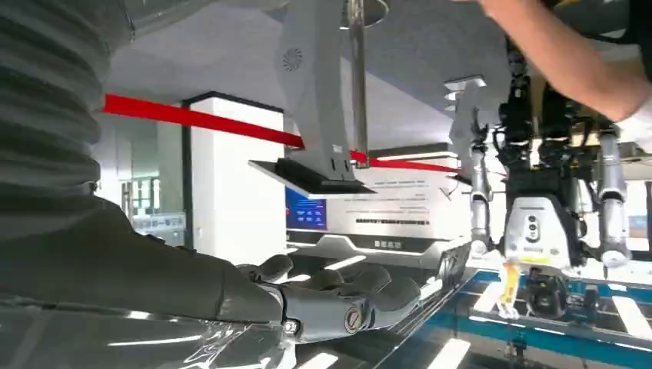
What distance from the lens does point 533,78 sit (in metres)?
1.832

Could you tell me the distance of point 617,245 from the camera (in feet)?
4.833

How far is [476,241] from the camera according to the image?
6.279 ft

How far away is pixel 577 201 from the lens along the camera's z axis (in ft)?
5.339

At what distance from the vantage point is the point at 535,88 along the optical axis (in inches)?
72.06

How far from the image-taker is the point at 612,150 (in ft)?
4.901

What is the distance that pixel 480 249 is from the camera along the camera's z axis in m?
1.918
